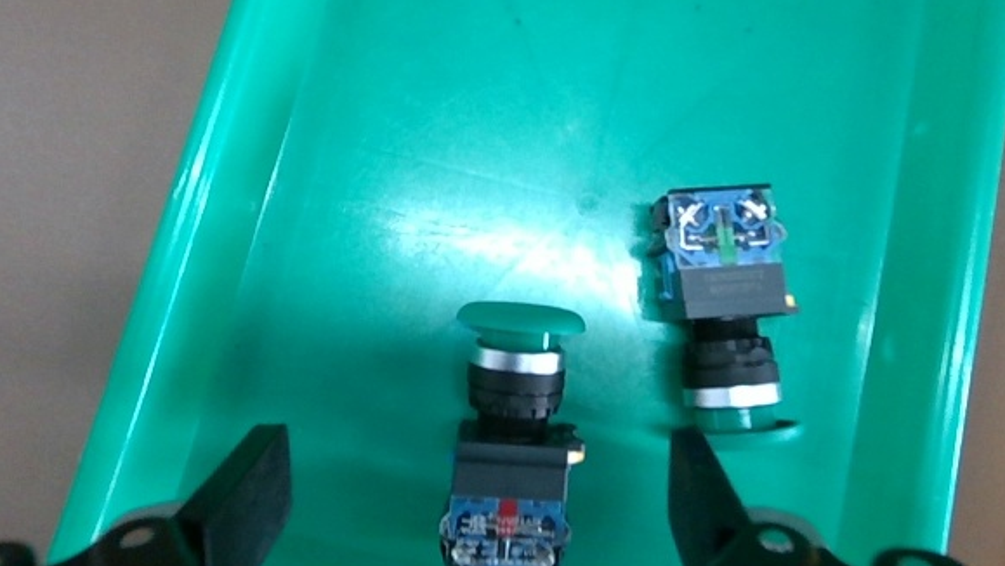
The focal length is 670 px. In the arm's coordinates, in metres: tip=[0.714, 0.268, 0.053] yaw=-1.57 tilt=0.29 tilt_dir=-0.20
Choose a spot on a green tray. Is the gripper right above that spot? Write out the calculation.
Green tray: pixel (528, 11)
Going straight down, the gripper lands at: (485, 427)
Gap right in the picture ≈ 0.015 m
Gap up in the picture ≈ 0.140 m
Picture right, in the arm's axes = (cos(yaw), sin(yaw)) = (cos(-1.57), sin(-1.57)) = (0.001, -1.000)
Picture up, in the arm's axes = (-sin(yaw), cos(yaw)) = (1.000, 0.001)
Move = gap right × picture right + gap up × picture up = 0.015 × (0.001, -1.000) + 0.140 × (1.000, 0.001) = (0.140, -0.015) m
Target = tip + move = (0.714, 0.268) + (0.140, -0.015) = (0.854, 0.253) m
Length of the move = √(0.140² + (-0.015)²) = 0.141 m
Lined up (within 0.02 m)? 0.141 ≥ 0.02, so no
